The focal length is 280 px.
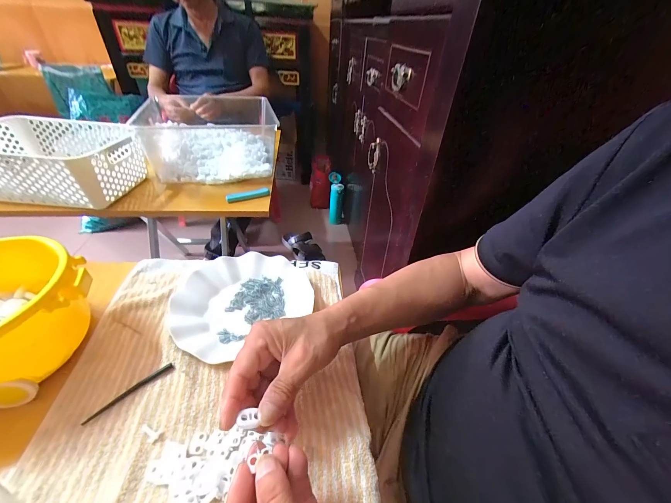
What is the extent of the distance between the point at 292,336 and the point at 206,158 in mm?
653

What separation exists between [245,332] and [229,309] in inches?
1.87

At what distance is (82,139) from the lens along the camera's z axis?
2.168ft

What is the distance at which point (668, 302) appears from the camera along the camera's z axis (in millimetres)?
183

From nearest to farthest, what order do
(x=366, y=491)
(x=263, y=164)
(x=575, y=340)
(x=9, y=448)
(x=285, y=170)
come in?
1. (x=575, y=340)
2. (x=366, y=491)
3. (x=9, y=448)
4. (x=263, y=164)
5. (x=285, y=170)

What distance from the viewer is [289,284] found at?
432mm

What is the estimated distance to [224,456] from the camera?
0.264 m

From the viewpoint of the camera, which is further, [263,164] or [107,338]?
[263,164]

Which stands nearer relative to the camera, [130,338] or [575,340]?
[575,340]

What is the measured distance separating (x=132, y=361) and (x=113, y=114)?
1.241 m

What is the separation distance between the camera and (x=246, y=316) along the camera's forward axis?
0.387 m

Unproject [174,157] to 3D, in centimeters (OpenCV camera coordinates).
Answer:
(-41.1, -23.9, 72.4)

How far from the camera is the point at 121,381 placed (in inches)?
12.32

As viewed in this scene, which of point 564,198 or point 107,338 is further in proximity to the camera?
point 107,338

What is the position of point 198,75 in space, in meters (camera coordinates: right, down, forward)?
(-0.581, -0.743, 1.200)

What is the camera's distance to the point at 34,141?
2.150ft

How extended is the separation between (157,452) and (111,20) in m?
1.693

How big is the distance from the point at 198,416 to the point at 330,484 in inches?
5.80

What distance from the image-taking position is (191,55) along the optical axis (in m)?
1.142

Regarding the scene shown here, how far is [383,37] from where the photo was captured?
734mm

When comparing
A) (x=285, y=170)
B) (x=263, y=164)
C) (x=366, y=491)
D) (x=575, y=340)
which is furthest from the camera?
(x=285, y=170)

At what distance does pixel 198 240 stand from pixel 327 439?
107.6cm

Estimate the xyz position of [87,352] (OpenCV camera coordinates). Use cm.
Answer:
(-30.0, 12.2, 34.3)
